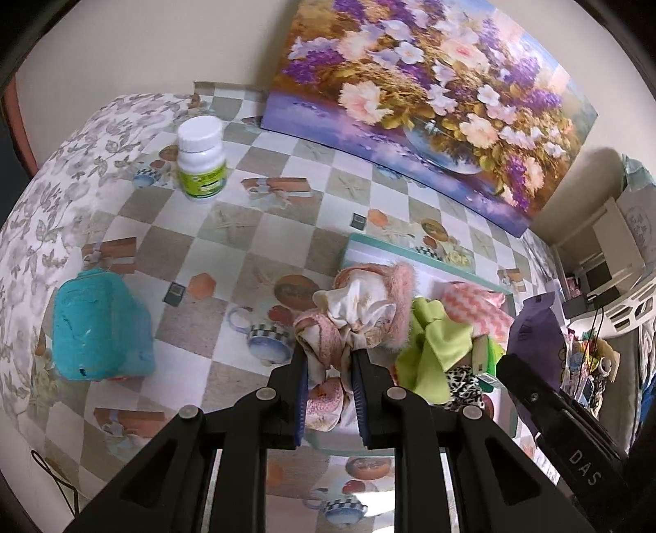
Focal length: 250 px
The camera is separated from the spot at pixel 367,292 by 11 cm.
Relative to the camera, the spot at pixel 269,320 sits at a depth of 25 cm.
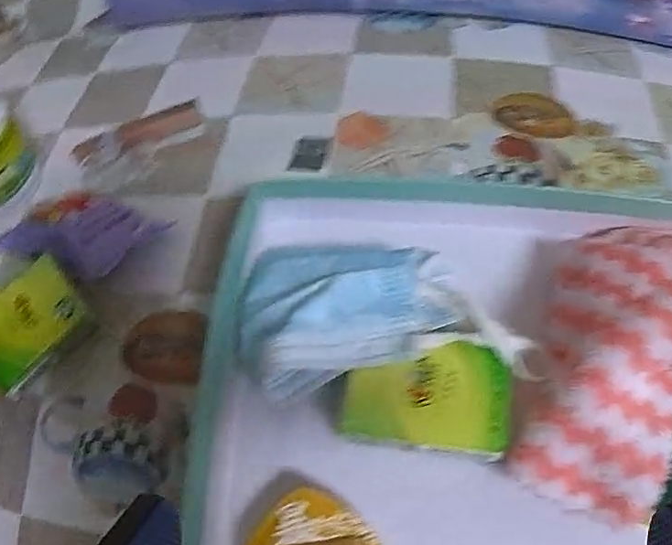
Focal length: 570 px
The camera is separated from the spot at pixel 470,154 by 30 cm.
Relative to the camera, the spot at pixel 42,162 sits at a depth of 34 cm.
